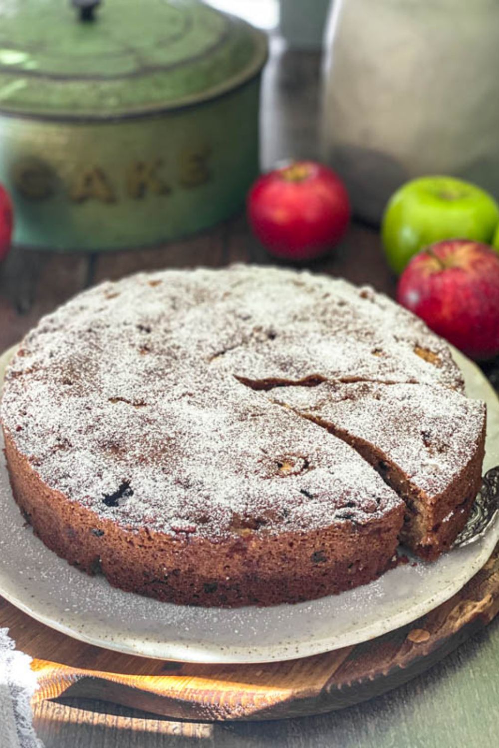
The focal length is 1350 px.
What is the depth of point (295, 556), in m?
0.646
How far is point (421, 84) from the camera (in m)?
0.896
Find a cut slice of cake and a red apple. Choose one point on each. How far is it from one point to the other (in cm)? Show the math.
Cut slice of cake: at (407, 448), depth ≈ 67.5 cm
Red apple: at (298, 210), depth ≈ 91.6 cm
Difference in the image plane ≈ 15.5 cm
Depth difference = 91.6 - 67.5 = 24.1 cm
Total distance = √(difference in the image plane² + depth difference²) = √(15.5² + 24.1²) = 28.7 cm
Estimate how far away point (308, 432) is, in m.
0.682
